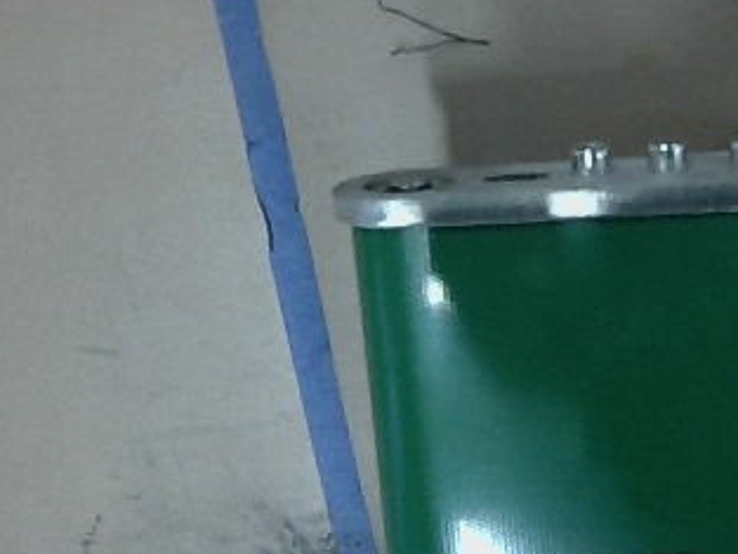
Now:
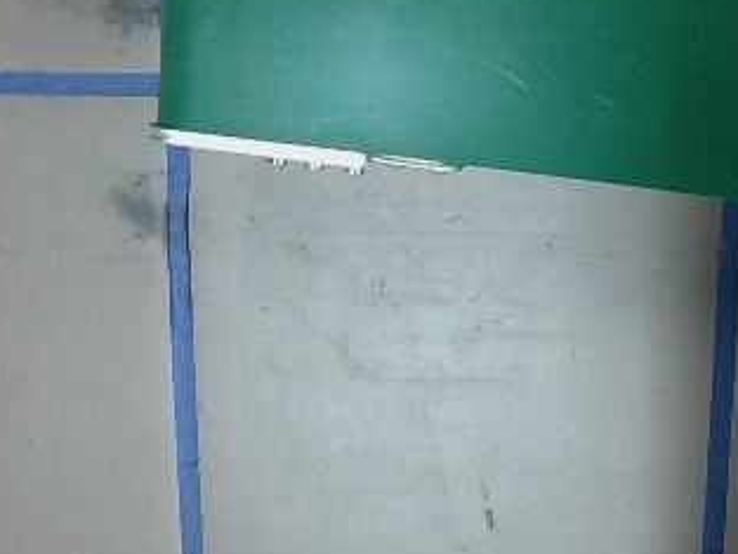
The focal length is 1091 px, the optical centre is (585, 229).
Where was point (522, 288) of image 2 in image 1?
out of view
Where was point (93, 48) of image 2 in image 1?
out of view
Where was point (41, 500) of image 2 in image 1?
out of view
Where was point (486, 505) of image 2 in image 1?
out of view
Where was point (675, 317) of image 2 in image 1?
out of view
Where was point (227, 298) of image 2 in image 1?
out of view
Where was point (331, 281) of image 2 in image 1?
out of view
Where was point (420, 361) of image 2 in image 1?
out of view
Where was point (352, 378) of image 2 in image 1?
out of view
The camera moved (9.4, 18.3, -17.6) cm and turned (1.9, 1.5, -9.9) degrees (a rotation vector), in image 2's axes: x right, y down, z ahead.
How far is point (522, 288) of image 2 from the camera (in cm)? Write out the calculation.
In image 1: out of view, so can't triangulate
Estimated depth ≈ 48.0 cm
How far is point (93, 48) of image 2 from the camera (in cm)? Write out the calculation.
In image 1: out of view, so can't triangulate
Estimated depth ≈ 46.5 cm
